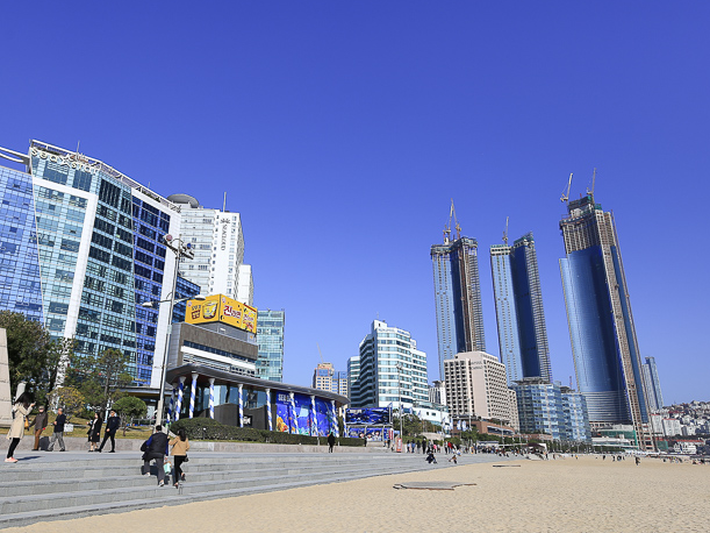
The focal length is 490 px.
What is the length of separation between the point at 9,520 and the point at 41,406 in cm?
1367

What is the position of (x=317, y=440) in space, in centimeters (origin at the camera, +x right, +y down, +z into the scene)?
(-363, 1609, 4471)

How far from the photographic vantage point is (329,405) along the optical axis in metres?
59.4

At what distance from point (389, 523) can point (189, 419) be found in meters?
26.3

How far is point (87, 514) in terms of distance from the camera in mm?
10928

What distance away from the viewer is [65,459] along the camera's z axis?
48.0ft

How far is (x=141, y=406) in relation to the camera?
5116cm

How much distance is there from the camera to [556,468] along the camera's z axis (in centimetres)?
5392

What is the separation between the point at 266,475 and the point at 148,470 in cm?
702

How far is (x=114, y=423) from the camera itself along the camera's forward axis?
20195 millimetres

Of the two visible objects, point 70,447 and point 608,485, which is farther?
point 608,485

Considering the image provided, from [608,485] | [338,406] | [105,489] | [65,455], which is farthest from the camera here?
[338,406]

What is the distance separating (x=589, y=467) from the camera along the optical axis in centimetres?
6416

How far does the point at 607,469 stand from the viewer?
58.4 m

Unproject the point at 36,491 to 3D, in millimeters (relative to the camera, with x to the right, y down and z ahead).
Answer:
(-7725, 5469, 11088)

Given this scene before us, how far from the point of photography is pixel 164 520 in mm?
11318

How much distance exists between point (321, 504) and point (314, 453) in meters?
20.0

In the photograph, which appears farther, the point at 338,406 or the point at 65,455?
the point at 338,406

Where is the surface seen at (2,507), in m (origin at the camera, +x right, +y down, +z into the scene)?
(-7.33, 5.03, 9.45)

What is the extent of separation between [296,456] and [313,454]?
4744 millimetres

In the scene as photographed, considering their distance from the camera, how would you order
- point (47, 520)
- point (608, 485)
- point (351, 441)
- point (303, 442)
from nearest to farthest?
point (47, 520)
point (608, 485)
point (303, 442)
point (351, 441)

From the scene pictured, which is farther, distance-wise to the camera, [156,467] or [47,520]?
[156,467]

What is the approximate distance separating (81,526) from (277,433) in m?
32.7
